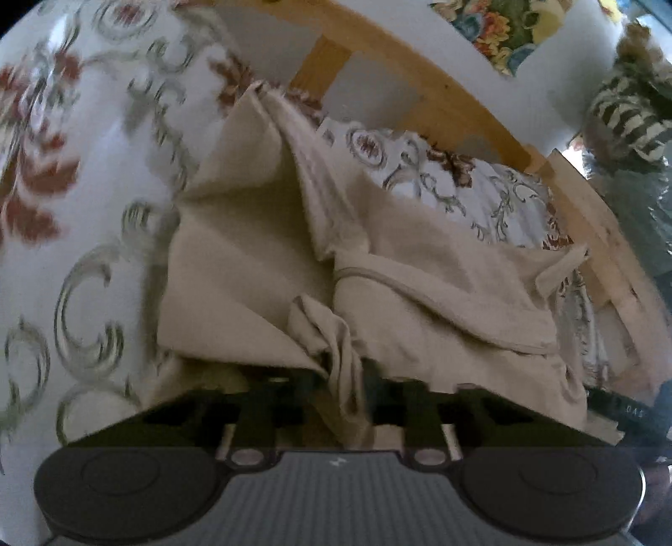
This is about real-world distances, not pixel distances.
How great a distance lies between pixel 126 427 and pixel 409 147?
0.44m

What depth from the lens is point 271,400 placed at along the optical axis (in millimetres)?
88

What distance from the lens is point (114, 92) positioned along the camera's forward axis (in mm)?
153

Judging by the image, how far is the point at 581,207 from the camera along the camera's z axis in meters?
0.51

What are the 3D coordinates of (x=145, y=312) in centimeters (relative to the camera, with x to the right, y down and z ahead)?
(-10.9, 1.2, 15.1)

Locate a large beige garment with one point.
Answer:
(441, 286)

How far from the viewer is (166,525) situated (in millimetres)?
35

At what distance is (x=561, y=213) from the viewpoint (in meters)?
0.50

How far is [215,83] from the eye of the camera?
9.73 inches

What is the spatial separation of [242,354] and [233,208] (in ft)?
0.33

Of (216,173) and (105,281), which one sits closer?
(105,281)

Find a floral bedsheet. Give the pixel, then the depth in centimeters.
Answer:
(84,177), 14.0 centimeters

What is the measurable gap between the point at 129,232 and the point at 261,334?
0.11m

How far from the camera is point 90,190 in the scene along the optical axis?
0.14 m

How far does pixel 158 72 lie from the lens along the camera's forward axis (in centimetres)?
18.6

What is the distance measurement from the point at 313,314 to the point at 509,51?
2.026 ft

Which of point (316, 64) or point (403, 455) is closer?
point (403, 455)

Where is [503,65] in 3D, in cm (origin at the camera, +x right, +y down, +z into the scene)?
(31.3, -42.9, 41.5)

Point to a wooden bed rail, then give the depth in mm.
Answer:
(420, 84), 379 mm
